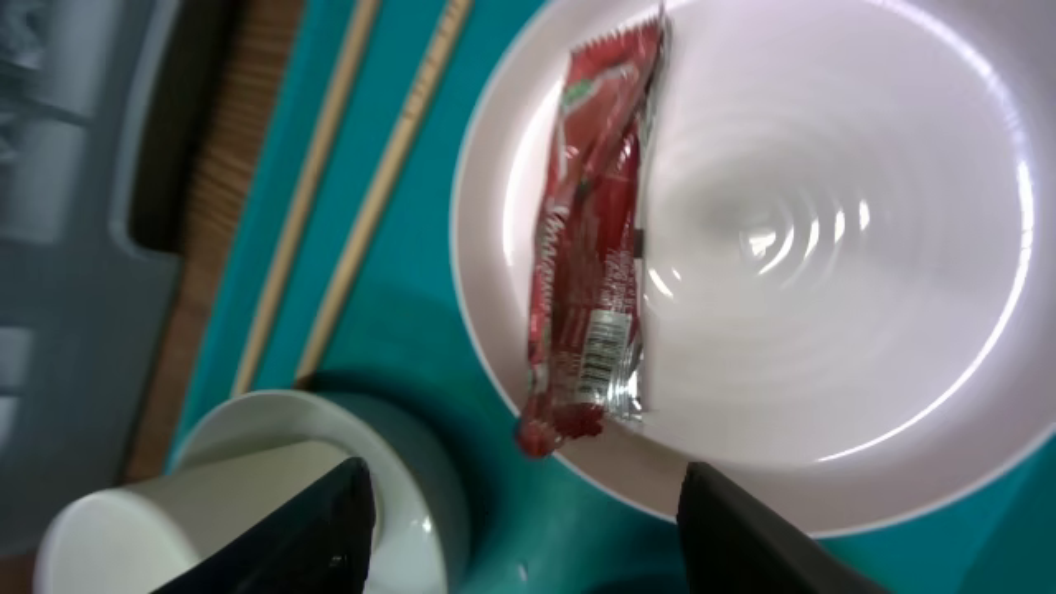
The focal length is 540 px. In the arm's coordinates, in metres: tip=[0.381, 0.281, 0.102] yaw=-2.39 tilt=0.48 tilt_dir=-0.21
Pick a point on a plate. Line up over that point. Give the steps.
Plate: at (848, 324)
Going straight down, the gripper lands at: (599, 390)
Offset right in the picture ≈ 0.076 m
Offset up in the picture ≈ 0.024 m
Picture right, in the arm's axes = (cos(yaw), sin(yaw)) = (cos(-2.39), sin(-2.39)) = (-0.731, -0.683)
Picture up, in the arm's axes = (-sin(yaw), cos(yaw)) = (0.683, -0.731)
Move = offset right × picture right + offset up × picture up = 0.076 × (-0.731, -0.683) + 0.024 × (0.683, -0.731) = (-0.039, -0.069) m
New position = tip + move = (0.381, 0.281) + (-0.039, -0.069) = (0.342, 0.212) m
Distance to move = √((-0.039)² + (-0.069)²) = 0.079 m
Lined up before moving (within 0.02 m)? 0.079 ≥ 0.02, so no
